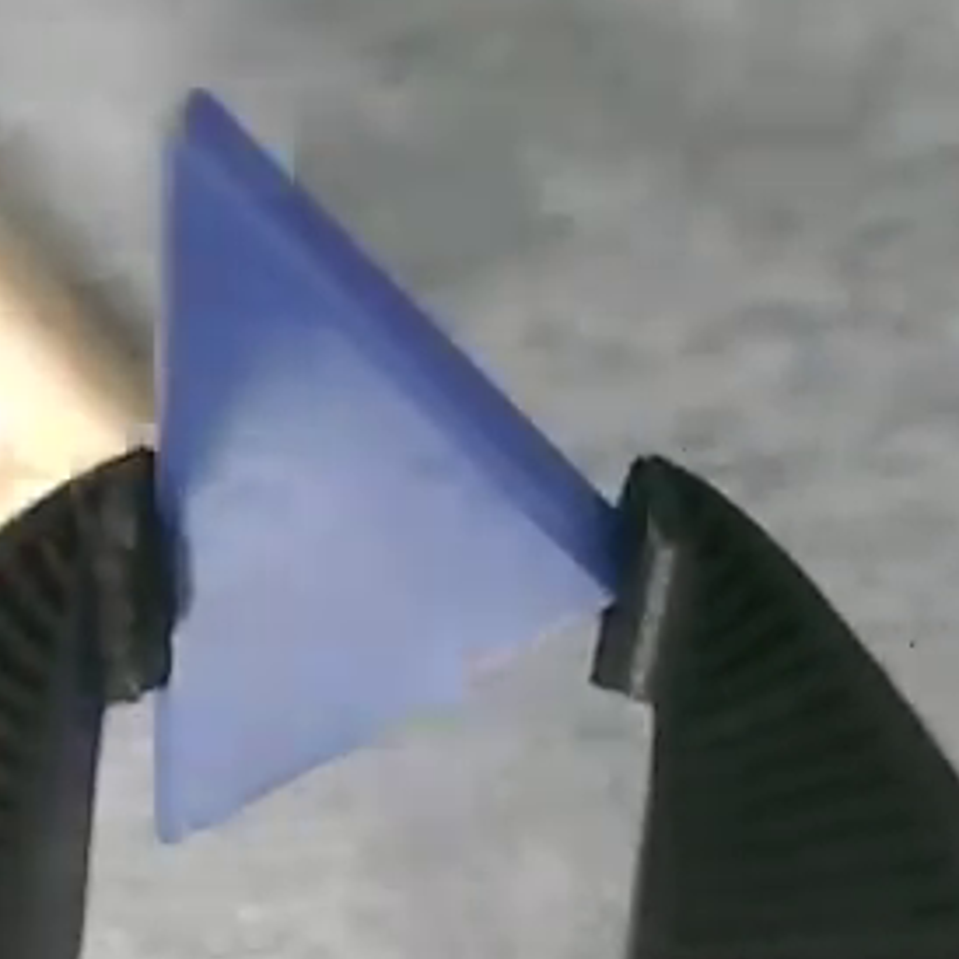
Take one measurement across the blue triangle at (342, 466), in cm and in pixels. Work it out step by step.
Actual span ≈ 3.1 cm
Edges: (158, 465), (574, 469)
Apparent span = √((574 - 158)² + (469 - 465)²) = 416 px
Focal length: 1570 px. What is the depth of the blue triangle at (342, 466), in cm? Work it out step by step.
Distance = focal length × actual span / apparent span = 1570 × 3.1 / 416 = 11.7 cm
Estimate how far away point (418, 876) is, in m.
0.184
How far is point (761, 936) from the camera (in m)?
0.081
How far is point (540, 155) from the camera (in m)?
0.139
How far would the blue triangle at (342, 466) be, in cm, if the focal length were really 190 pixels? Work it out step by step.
Distance = focal length × actual span / apparent span = 190 × 3.1 / 416 = 1.4 cm
